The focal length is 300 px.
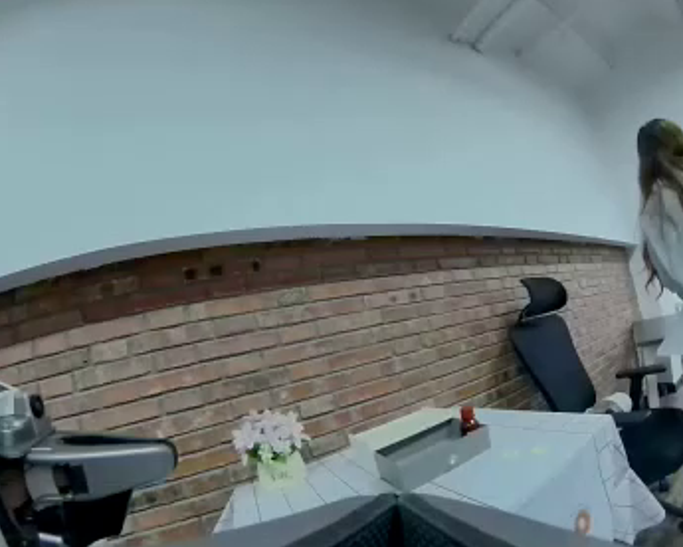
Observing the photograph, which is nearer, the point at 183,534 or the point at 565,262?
the point at 183,534

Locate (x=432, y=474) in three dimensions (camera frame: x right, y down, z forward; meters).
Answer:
(0.171, 0.387, 0.474)

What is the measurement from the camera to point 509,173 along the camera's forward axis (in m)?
1.402

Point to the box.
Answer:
(428,450)

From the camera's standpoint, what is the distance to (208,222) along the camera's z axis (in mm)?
831

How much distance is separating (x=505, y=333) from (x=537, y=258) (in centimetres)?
57.1

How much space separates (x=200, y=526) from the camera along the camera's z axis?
63.5 cm

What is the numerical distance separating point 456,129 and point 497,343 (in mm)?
1018

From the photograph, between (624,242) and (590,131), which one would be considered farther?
(590,131)

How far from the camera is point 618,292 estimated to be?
1826 mm

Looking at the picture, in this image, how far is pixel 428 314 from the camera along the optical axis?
1115 millimetres

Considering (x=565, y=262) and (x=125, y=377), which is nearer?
(x=125, y=377)

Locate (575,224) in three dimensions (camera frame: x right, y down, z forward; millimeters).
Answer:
(1389, -373, 1534)

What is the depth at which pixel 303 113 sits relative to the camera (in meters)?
1.065

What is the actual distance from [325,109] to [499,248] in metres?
1.000

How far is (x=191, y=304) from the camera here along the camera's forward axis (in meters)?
0.870

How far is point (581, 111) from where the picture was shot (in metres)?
2.330

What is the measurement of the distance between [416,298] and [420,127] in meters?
0.735
